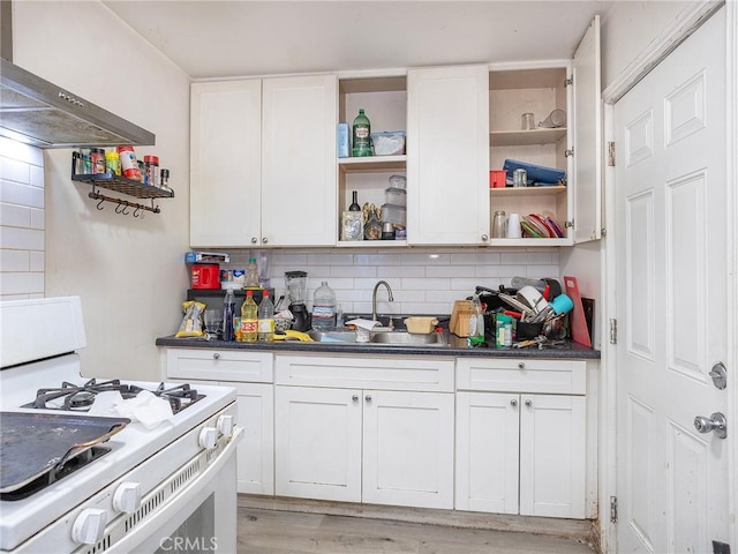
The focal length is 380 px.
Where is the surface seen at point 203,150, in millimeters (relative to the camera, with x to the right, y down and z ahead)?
(-997, -761, 2316)

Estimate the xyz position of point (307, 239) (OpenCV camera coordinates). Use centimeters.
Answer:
(-36, -22, 224)

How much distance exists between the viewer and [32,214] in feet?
4.53

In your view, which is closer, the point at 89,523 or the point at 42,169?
the point at 89,523

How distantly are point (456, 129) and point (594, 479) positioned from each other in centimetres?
188

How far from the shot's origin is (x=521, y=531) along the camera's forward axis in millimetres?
1866

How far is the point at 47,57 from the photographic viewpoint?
4.77 feet

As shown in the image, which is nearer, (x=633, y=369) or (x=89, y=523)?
(x=89, y=523)

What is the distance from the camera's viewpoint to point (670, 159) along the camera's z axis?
1277 mm

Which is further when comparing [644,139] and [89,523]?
[644,139]

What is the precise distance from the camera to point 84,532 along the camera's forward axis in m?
0.66

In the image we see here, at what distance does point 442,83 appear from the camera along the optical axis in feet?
6.98

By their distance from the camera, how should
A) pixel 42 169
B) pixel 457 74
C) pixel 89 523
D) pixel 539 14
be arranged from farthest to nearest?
pixel 457 74 → pixel 539 14 → pixel 42 169 → pixel 89 523

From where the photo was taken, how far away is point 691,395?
1174 mm

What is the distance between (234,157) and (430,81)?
122 centimetres

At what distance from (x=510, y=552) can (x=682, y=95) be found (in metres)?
1.92

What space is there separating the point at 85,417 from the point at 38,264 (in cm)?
81

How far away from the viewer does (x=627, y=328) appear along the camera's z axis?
1579mm

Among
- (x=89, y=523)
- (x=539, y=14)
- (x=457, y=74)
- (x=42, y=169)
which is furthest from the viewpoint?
(x=457, y=74)

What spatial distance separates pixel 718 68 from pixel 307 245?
182 centimetres

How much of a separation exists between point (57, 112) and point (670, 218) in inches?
75.2

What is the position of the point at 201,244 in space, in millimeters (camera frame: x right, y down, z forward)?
(-1017, -199, 2330)

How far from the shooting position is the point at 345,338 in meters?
2.32
